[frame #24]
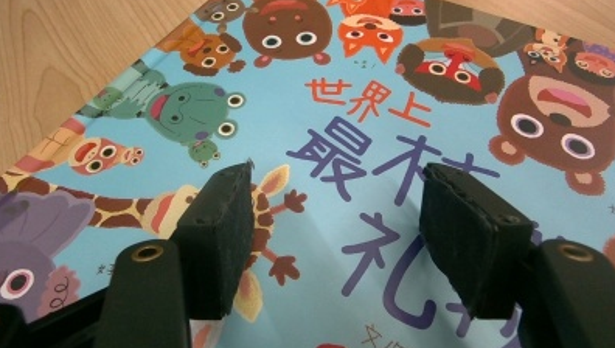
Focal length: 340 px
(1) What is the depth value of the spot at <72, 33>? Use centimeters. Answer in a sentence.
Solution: From the lens, the spot at <72, 33> is about 19.0 centimetres away.
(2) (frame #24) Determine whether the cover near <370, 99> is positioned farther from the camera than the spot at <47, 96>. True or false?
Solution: false
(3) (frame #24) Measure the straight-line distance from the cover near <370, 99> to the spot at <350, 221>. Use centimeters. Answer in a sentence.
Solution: The cover near <370, 99> and the spot at <350, 221> are 5.3 centimetres apart.
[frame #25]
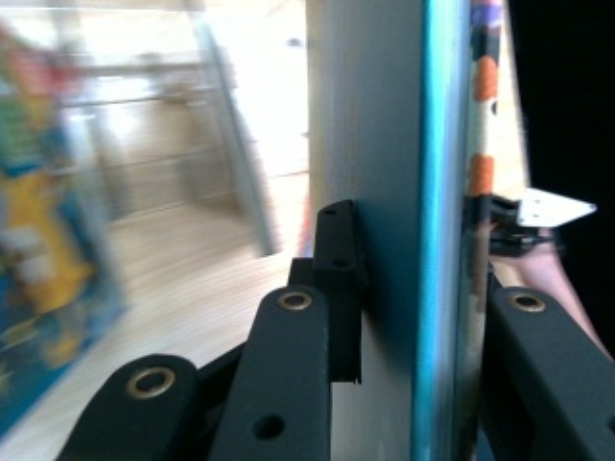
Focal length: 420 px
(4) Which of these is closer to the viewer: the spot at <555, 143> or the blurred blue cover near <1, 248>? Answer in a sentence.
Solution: Between the blurred blue cover near <1, 248> and the spot at <555, 143>, the nearer to the camera turns out to be the blurred blue cover near <1, 248>.
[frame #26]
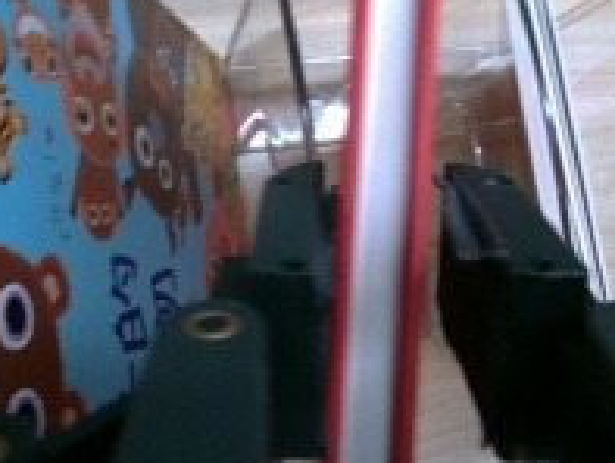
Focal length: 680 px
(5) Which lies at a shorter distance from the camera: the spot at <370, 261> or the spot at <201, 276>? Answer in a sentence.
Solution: In the comparison between the spot at <370, 261> and the spot at <201, 276>, the closer to the camera is the spot at <370, 261>.
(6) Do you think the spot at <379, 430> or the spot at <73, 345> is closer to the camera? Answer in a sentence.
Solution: Of the spot at <379, 430> and the spot at <73, 345>, the shallower in depth is the spot at <379, 430>.
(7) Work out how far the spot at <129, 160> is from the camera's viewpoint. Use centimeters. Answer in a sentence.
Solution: Looking through the camera, the spot at <129, 160> is about 17.9 centimetres away.
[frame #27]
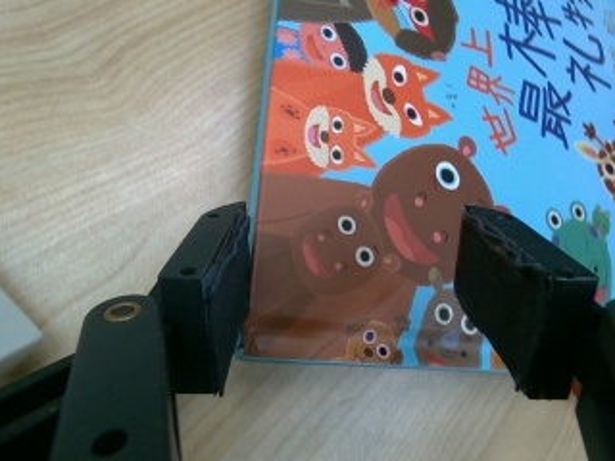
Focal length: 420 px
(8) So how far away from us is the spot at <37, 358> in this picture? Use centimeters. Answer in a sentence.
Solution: From the viewpoint of this photo, the spot at <37, 358> is 9.9 centimetres away.
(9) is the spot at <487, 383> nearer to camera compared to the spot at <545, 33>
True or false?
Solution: true
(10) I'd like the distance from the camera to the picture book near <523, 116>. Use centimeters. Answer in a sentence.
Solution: The scene depth at the picture book near <523, 116> is 15.5 centimetres.
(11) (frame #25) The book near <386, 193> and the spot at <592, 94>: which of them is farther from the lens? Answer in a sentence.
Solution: Of the book near <386, 193> and the spot at <592, 94>, the one with the larger depth is the spot at <592, 94>.
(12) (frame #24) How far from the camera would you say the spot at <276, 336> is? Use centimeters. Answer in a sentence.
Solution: Looking through the camera, the spot at <276, 336> is about 9.3 centimetres away.
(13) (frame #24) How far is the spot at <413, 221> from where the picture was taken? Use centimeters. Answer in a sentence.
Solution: From the lens, the spot at <413, 221> is about 10.9 centimetres away.
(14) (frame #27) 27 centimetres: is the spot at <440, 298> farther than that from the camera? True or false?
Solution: false
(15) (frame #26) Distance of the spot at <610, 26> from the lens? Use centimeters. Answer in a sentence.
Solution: The estimated depth of the spot at <610, 26> from the camera is 30.4 centimetres.
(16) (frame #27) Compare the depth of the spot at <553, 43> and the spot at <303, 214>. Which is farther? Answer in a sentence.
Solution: Depth comparison of the spot at <553, 43> and the spot at <303, 214>: the farther is the spot at <553, 43>.
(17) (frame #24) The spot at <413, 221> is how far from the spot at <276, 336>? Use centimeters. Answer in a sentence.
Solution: Measured point to point, the spot at <276, 336> and the spot at <413, 221> are 5.4 centimetres apart.
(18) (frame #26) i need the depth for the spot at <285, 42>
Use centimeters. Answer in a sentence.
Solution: The spot at <285, 42> has a depth from the camera of 19.5 centimetres.
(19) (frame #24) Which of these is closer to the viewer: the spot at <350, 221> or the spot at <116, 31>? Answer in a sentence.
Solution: In the depth comparison of the spot at <350, 221> and the spot at <116, 31>, the closer one is the spot at <350, 221>.
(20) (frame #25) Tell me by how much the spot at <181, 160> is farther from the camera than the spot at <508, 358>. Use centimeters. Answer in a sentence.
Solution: The extra depth of the spot at <181, 160> over the spot at <508, 358> is 34.5 centimetres.
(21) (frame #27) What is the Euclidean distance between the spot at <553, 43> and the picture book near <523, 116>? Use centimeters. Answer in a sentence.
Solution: The 3D distance between the spot at <553, 43> and the picture book near <523, 116> comes to 4.7 centimetres.
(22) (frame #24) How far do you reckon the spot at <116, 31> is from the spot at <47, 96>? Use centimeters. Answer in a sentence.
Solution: The 3D distance between the spot at <116, 31> and the spot at <47, 96> comes to 5.3 centimetres.
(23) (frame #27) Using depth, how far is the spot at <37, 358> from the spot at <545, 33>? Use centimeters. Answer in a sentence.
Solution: The segment joining the spot at <37, 358> and the spot at <545, 33> has a length of 21.3 centimetres.
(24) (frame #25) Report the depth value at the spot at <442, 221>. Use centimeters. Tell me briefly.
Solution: The spot at <442, 221> is at a depth of 6.2 centimetres.
